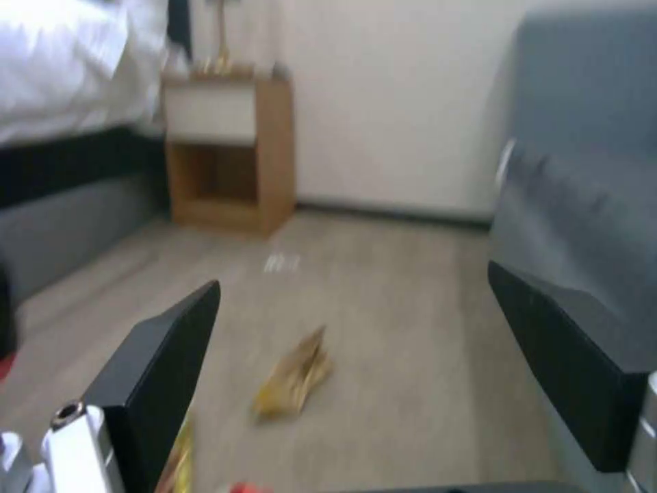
(1) Distance of the surface at (332, 452) from the lens? No need to be exact.
Solution: 21 in
(2) Find the depth of the tan wrapper seen at (294, 381). No need to be exact.
Solution: 24 in
(3) distance camera the surface at (402, 441)
No need to be exact.
Solution: 22 in
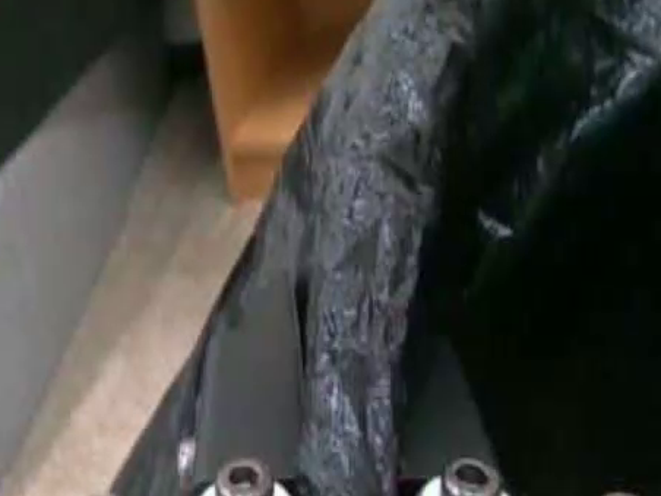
(4) Distance of the surface at (617, 423) from the lens? No need to be exact.
Solution: 8 in
(5) Find the depth of the surface at (417, 417). No need to be exact.
Solution: 4 in
(6) distance camera the black bag seen at (353, 389)
No need to be exact.
Solution: 4 in
